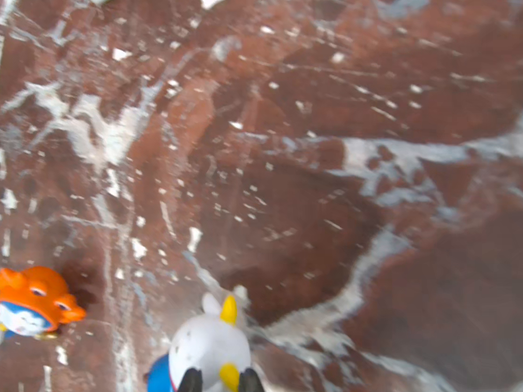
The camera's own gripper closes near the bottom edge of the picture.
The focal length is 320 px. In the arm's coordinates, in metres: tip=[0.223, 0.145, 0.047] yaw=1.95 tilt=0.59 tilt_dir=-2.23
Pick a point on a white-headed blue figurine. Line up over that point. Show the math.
White-headed blue figurine: at (205, 346)
Going straight down, the gripper lands at: (222, 368)
Error right in the image ≈ -0.006 m
Error up in the image ≈ 0.006 m
Image right, in the arm's axes = (cos(yaw), sin(yaw)) = (cos(1.95), sin(1.95)) = (-0.370, 0.929)
Image up, in the arm's axes = (-sin(yaw), cos(yaw)) = (-0.929, -0.370)
Move = error right * image right + error up * image up = -0.006 * (-0.370, 0.929) + 0.006 * (-0.929, -0.370) = (-0.003, -0.008) m
New position = tip + move = (0.223, 0.145) + (-0.003, -0.008) = (0.220, 0.137) m
Length of the move = sqrt((-0.003)^2 + (-0.008)^2) = 0.009 m
Lined up already (within 0.02 m)? 0.009 < 0.02, so yes
